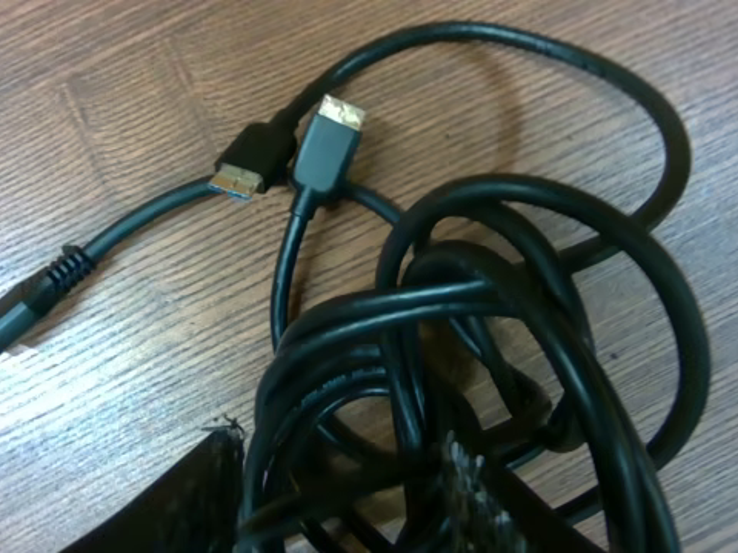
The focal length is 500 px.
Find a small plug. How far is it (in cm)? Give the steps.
Position in the image: (28, 301)
Opposite edges: (12, 287), (38, 318)
Apparent span = √((38 - 12)² + (318 - 287)²) = 40 px
True span ≈ 1.2 cm
Depth = focal length · true span / apparent span = 500 · 1.2 / 40 = 15.0 cm
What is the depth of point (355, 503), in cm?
15.7
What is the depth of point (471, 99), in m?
0.167
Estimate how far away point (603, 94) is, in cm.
16.9
